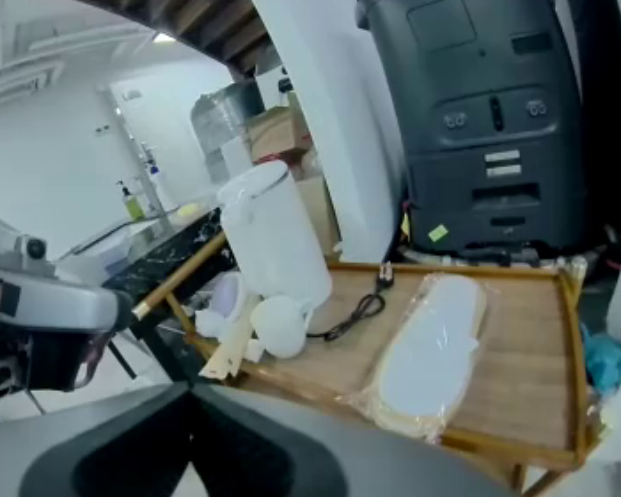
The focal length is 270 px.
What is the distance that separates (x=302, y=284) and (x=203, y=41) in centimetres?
265.8

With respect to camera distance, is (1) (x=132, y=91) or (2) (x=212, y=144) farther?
(1) (x=132, y=91)

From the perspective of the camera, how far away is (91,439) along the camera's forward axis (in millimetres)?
46

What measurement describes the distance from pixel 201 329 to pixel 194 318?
0.129 feet

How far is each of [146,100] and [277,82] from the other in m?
2.539

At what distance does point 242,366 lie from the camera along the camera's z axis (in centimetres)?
41.7

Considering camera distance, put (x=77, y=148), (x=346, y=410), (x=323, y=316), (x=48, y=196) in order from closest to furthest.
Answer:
1. (x=346, y=410)
2. (x=323, y=316)
3. (x=48, y=196)
4. (x=77, y=148)

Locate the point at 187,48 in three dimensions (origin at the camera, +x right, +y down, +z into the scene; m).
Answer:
(-1.565, -3.062, 3.223)

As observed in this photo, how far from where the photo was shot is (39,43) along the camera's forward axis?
3.901 ft

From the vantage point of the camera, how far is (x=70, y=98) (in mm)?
1996

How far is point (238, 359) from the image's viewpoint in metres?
0.410

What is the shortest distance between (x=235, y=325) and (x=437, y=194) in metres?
0.734

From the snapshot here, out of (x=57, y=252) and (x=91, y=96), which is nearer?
(x=57, y=252)

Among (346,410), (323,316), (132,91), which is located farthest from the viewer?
(132,91)

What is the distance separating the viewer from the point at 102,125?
2.341 m

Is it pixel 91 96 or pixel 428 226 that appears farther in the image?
pixel 91 96

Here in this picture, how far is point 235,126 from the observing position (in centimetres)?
180.3

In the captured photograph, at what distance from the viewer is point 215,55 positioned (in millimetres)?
2258

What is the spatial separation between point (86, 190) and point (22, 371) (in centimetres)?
314.1

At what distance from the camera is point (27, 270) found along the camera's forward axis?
0.127 m

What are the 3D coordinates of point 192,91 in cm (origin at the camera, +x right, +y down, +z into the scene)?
(-152.4, -232.8, 332.5)

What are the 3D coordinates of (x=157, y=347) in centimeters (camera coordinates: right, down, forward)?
(-32.5, 22.5, 50.3)

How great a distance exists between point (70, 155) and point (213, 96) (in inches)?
74.73
